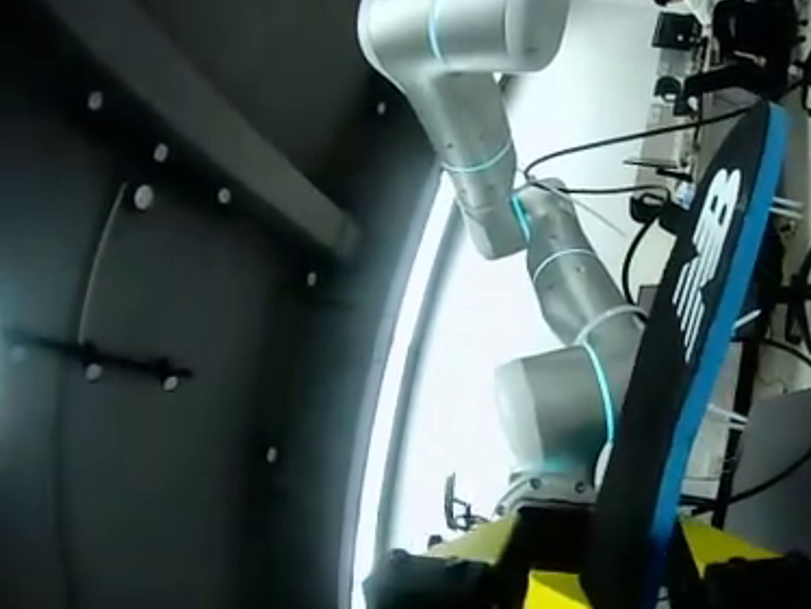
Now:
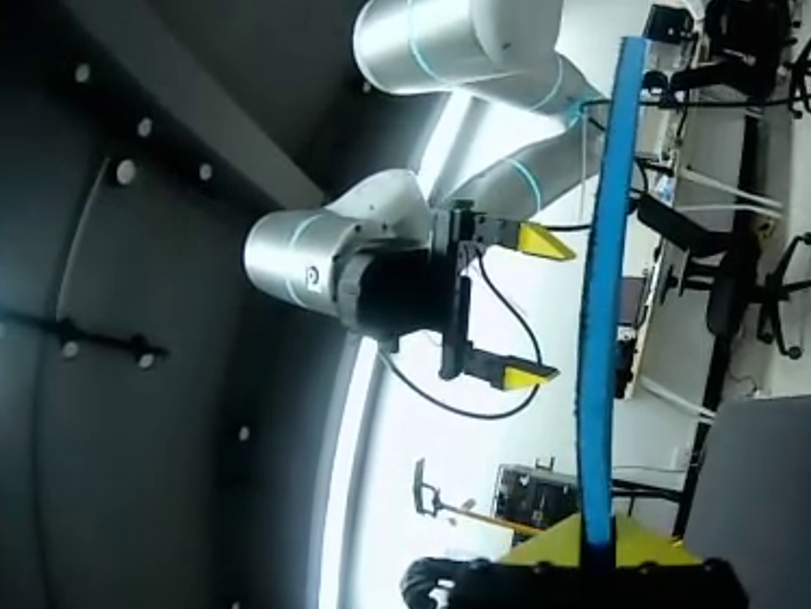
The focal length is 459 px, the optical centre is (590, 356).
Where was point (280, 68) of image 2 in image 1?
[294, 91]
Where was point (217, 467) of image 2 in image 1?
[245, 487]
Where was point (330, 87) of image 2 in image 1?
[343, 111]
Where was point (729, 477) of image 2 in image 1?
[767, 474]
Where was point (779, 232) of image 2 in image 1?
[801, 233]
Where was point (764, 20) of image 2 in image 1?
[772, 20]
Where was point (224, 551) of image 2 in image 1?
[253, 571]
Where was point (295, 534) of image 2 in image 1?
[326, 553]
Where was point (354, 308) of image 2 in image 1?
moved
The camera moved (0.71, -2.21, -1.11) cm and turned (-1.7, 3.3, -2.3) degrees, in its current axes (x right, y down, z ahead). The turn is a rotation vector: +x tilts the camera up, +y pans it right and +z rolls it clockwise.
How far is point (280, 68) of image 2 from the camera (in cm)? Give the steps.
In image 1: (294, 91)
Lens distortion: too large to triangulate
Estimated depth ≈ 215.6 cm
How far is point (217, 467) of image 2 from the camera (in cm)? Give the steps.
In image 1: (245, 487)
Lens distortion: too large to triangulate
Estimated depth ≈ 247.8 cm
